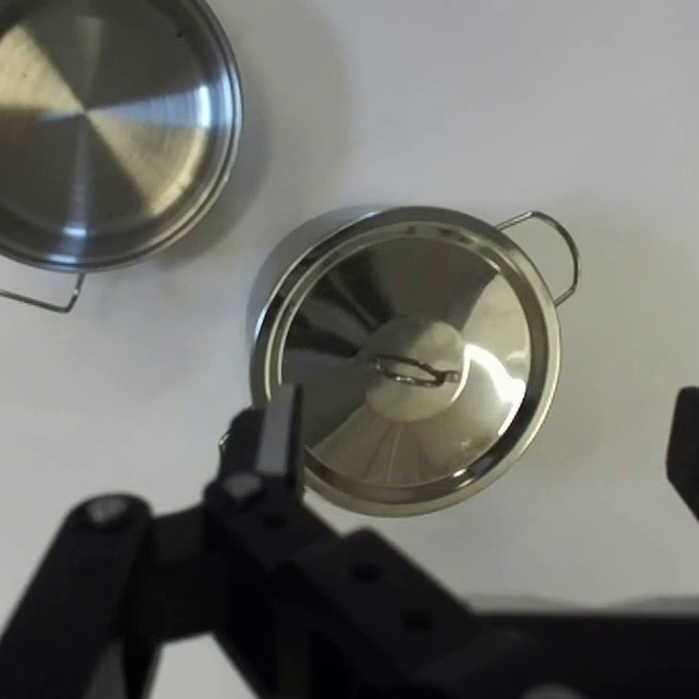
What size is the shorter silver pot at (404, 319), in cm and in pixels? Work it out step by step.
True size ~ 9.5 cm
Edge pixels: (403, 515), (417, 207)
Size in pixels = sqrt((417 - 403)**2 + (515 - 207)**2) = 308 px
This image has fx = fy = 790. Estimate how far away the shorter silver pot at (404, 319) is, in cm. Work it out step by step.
Depth = focal length * true size / size in pixels = 790 * 9.5 / 308 = 24.4 cm
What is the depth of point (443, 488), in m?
0.250
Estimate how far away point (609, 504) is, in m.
0.352
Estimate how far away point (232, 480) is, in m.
0.121
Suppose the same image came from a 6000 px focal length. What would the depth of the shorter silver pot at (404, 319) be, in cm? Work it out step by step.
Depth = focal length * true size / size in pixels = 6000 * 9.5 / 308 = 185.1 cm
